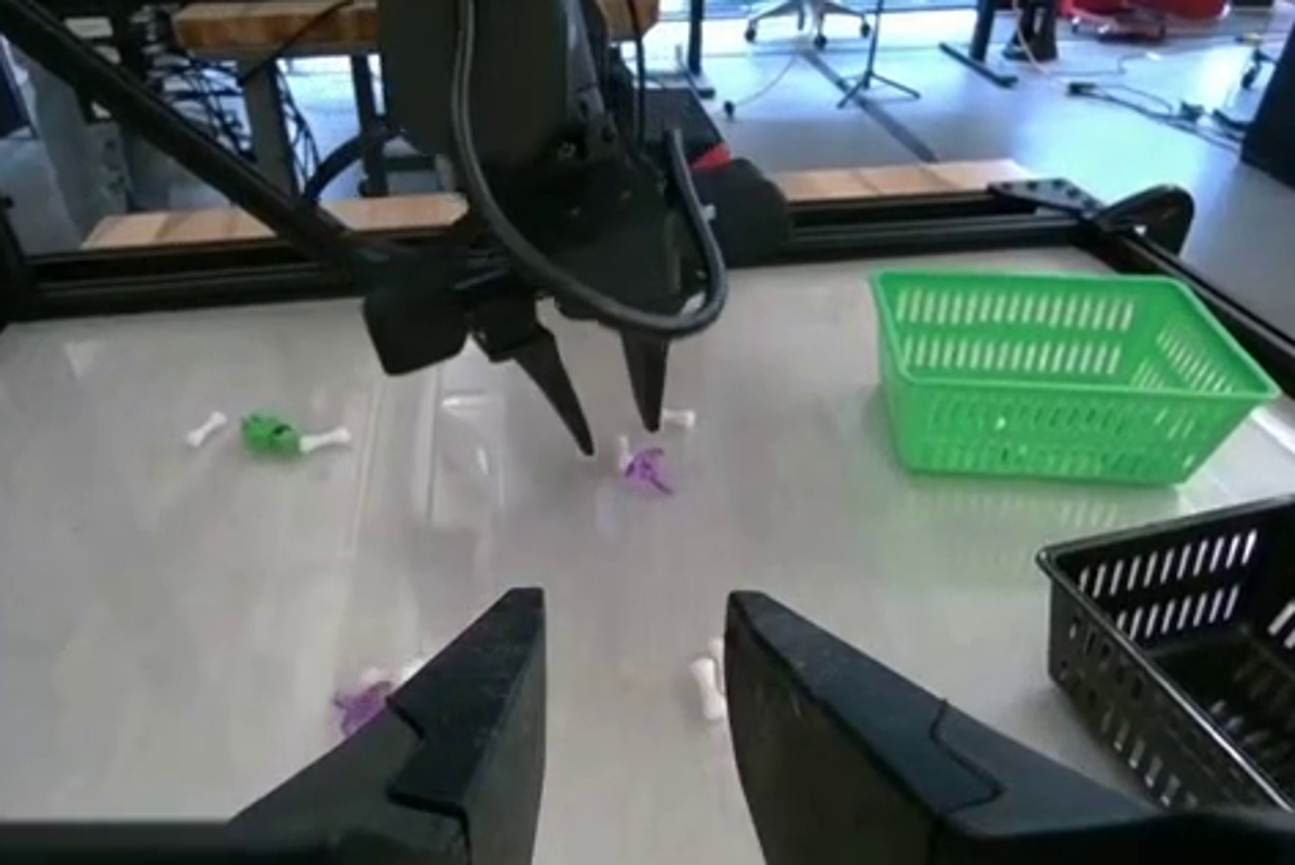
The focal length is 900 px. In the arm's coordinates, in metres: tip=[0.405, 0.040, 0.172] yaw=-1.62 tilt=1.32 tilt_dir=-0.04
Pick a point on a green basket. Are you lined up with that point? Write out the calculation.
Green basket: pixel (1049, 396)
Going straight down, the gripper lands: below the picture
Gap right in the picture: about 0.187 m
Gap up in the picture: about 0.250 m
Picture right, in the arm's axes = (cos(yaw), sin(yaw)) = (cos(-1.62), sin(-1.62)) = (-0.049, -0.999)
Picture up, in the arm's axes = (-sin(yaw), cos(yaw)) = (0.999, -0.049)
Move = gap right * picture right + gap up * picture up = 0.187 * (-0.049, -0.999) + 0.250 * (0.999, -0.049) = (0.241, -0.199) m
New position = tip + move = (0.405, 0.040) + (0.241, -0.199) = (0.646, -0.159) m
Length of the move = sqrt(0.241^2 + (-0.199)^2) = 0.313 m
Lined up (within 0.02 m)? 0.313 >= 0.02, so no
